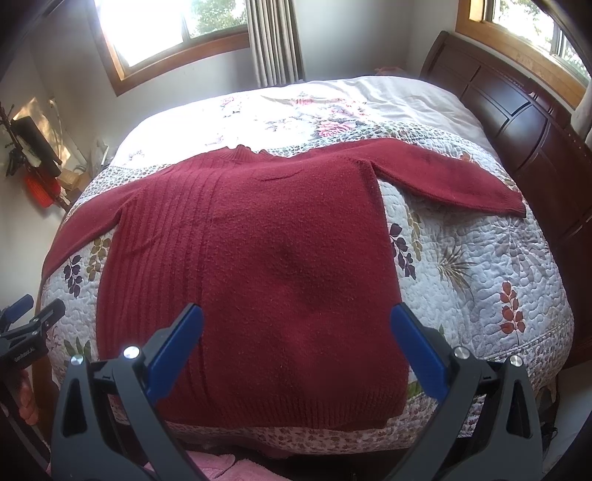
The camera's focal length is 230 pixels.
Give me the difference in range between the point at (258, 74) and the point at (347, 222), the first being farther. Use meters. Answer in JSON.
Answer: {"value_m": 1.077}
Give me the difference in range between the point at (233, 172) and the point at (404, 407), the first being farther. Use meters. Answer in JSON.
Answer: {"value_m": 0.166}
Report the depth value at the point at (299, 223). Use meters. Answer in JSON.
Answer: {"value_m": 0.308}
